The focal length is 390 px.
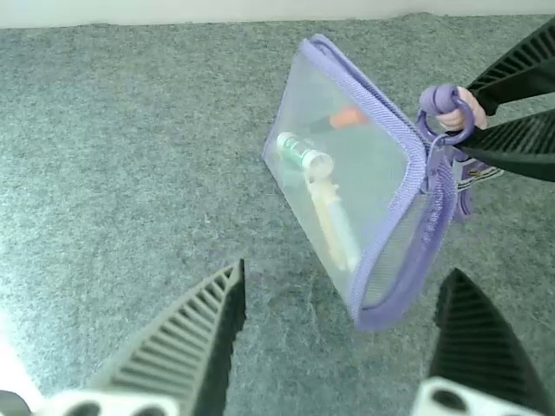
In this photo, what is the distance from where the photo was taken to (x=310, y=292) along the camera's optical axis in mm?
327

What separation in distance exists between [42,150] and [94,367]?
8.41 inches

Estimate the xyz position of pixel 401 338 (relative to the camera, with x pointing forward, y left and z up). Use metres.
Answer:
(0.315, -0.101, -0.105)

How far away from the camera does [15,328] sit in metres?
0.292

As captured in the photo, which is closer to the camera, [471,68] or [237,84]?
[237,84]

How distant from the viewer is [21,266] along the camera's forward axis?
31.6 centimetres

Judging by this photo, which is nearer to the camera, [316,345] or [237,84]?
[316,345]

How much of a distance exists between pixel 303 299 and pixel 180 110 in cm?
23.8

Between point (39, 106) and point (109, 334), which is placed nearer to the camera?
point (109, 334)

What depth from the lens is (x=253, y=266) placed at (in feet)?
1.097

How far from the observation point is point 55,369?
280 millimetres

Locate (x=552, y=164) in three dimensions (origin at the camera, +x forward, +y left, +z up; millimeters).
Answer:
(137, -96, 15)

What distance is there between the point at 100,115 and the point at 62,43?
126 mm

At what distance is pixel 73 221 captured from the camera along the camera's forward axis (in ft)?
1.117

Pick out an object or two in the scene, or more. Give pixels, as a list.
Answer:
- cream-coloured stick [334, 224]
- green-capped tube [303, 155]

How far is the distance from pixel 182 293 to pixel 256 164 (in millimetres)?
146

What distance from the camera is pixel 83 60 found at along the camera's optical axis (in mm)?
443

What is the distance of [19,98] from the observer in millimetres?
406
